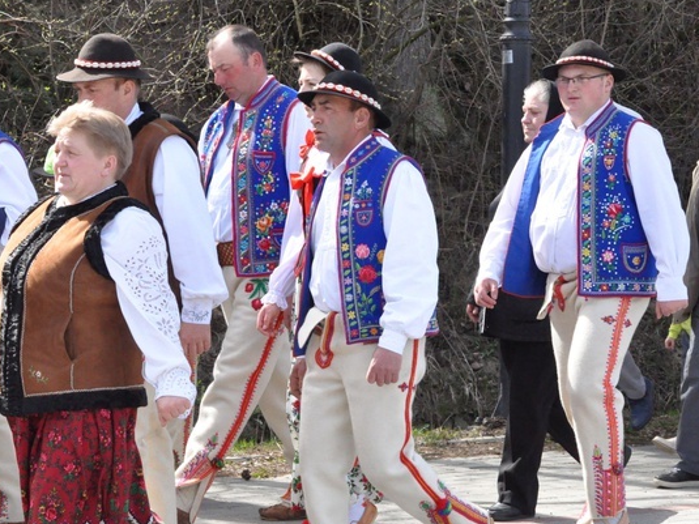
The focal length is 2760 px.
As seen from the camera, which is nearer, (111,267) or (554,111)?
(111,267)

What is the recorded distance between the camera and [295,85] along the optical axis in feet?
65.1

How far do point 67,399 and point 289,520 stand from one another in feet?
14.3

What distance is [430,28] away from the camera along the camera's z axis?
67.5 feet

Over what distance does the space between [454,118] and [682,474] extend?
7735 millimetres

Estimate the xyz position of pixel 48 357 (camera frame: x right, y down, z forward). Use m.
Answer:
(-0.92, 0.29, 8.47)

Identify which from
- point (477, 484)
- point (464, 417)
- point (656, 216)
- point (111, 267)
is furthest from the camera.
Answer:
point (464, 417)

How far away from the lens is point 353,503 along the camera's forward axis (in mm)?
11634

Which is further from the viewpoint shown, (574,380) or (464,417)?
(464,417)

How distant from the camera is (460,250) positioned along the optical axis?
69.7 feet

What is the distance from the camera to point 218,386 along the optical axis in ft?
41.0

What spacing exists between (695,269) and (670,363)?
728 cm

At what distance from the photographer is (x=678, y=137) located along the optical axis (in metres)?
22.6

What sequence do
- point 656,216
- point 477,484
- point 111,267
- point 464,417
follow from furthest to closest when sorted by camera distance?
1. point 464,417
2. point 477,484
3. point 656,216
4. point 111,267

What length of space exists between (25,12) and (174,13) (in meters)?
1.01

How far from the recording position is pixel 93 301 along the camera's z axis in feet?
28.0

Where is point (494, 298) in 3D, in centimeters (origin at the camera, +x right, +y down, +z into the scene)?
(63, 16, 1189)

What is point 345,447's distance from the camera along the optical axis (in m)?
9.81

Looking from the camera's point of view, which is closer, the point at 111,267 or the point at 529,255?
the point at 111,267

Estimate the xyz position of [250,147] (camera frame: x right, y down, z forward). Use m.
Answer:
(-0.46, -0.53, 12.65)

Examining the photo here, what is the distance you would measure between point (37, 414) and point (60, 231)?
592mm

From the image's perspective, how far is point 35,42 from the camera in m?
18.3

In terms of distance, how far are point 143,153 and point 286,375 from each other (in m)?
2.77
